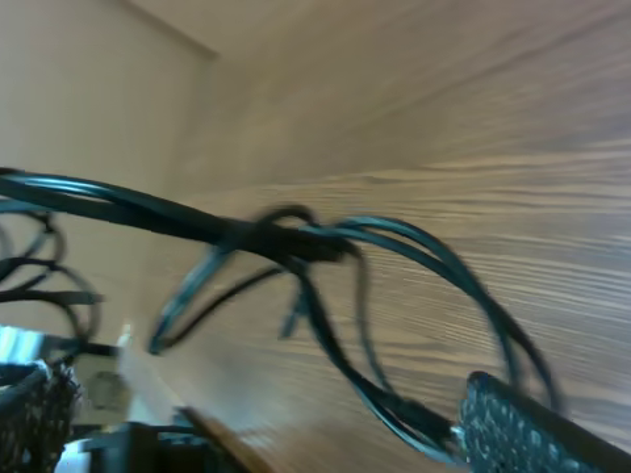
the depth at pixel (618, 343) (cm)? Digits only. 27.6
Depth of pixel (354, 153) from the viewer (cm)? Digits only. 52.7
How far off is pixel (241, 271) from whoever took this picture (cm)? Digits only. 65.2
What is the distance between the camera and pixel (128, 430) (cm)? Digits only. 44.3
From the camera's point of view, is pixel (547, 396) or pixel (309, 451) farther away? pixel (309, 451)
Looking at this photo, what's the depth of pixel (554, 346) (cm)? Digits only. 30.1
What is the true 3D distance from pixel (128, 430) to pixel (554, 346) (cm)? Digits only. 41.1
